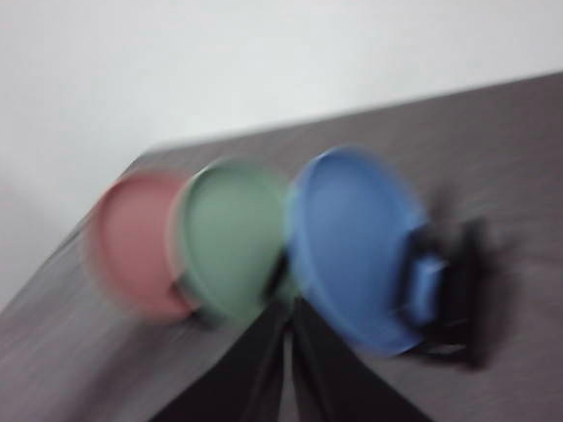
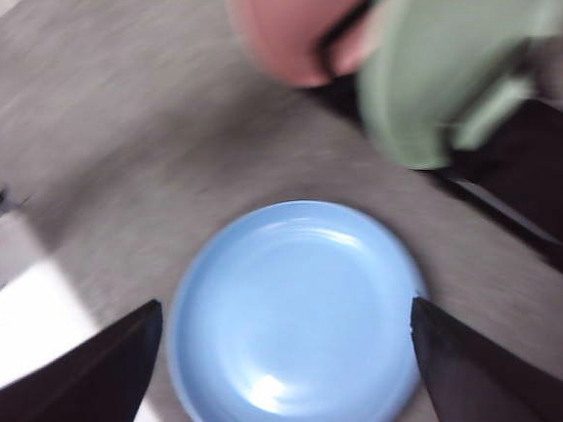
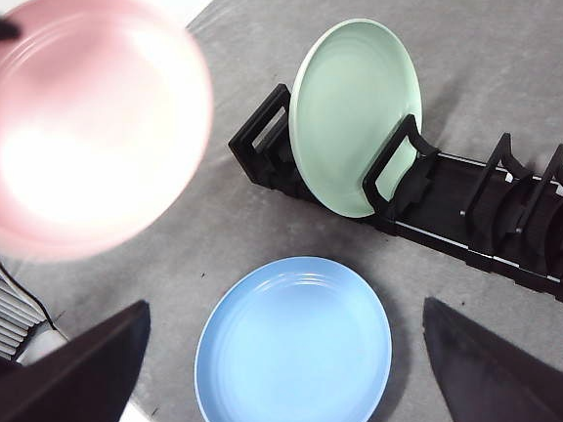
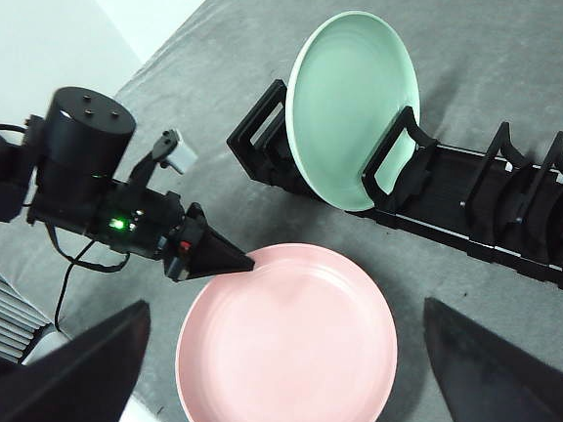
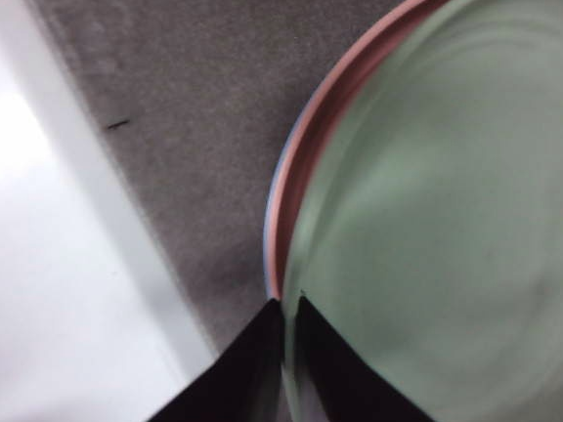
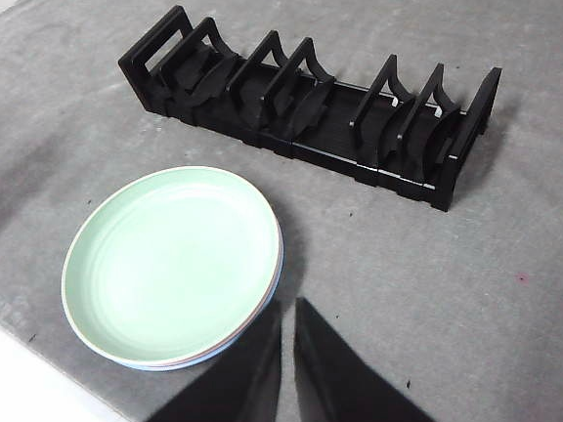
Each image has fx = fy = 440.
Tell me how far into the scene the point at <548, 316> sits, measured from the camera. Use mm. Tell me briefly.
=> Looks like 352 mm.
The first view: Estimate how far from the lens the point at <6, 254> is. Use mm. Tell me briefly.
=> Approximately 1455 mm.
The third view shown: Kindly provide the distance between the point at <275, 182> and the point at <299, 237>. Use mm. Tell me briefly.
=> I get 89 mm.
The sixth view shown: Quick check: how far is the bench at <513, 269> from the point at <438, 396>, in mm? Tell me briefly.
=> They're about 129 mm apart.
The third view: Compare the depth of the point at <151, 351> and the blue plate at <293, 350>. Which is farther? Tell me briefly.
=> That's the point at <151, 351>.
